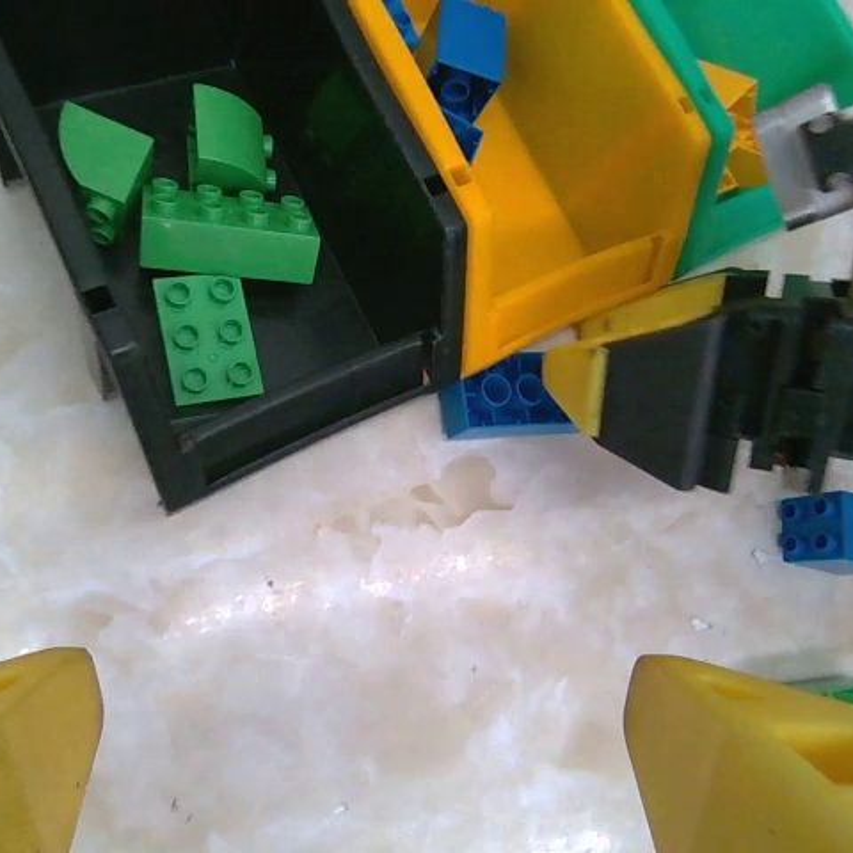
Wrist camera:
Query: Filling the blank in 'the green brick at (201, 310) is to the ___ of the blue brick at (837, 532)', which word makes it false, right or left?
[A] left
[B] right
Result: B
Query: Which way should the orange-yellow bin at (576, 196) slide to get closer to the centre of the photo, right or left?
[A] right
[B] left
Result: B
Query: Suppose another picture is butted against this photo's right edge. Is the green brick at (201, 310) nearer that shared border than the opposite edge?
[A] yes
[B] no
Result: B
Query: Suppose someone pokes the orange-yellow bin at (576, 196) so it slides left in the picture; does it go away from the centre or toward the centre of the frame?
[A] away from the centre
[B] toward the centre
Result: B
